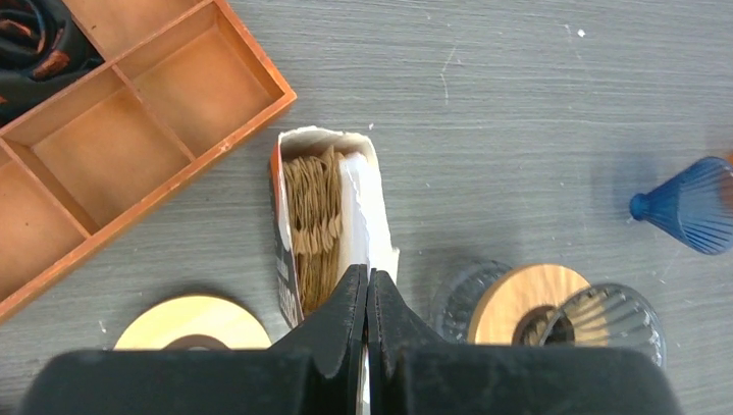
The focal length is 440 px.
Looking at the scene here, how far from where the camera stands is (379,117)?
0.403m

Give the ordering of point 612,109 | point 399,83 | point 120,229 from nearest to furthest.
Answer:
1. point 120,229
2. point 399,83
3. point 612,109

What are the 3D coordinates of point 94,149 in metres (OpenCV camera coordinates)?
(-0.204, -0.044, 0.332)

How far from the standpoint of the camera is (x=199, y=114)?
1.163 feet

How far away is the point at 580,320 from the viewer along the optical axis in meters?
0.323

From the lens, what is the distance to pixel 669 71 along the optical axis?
509 millimetres

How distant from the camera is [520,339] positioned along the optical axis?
0.319 m

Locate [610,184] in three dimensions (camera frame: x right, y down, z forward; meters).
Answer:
(0.268, -0.026, 0.481)

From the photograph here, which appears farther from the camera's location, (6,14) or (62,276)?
(62,276)

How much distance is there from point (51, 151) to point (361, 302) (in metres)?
0.321

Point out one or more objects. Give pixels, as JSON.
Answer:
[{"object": "filter box", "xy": [286, 267]}]

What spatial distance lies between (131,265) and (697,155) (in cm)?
61.6

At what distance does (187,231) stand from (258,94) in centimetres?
12.6

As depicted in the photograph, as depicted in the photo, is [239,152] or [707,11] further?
[707,11]

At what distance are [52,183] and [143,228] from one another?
67 millimetres

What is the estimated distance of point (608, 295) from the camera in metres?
0.285

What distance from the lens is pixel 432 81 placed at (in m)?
0.419

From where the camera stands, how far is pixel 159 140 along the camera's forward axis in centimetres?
34.5
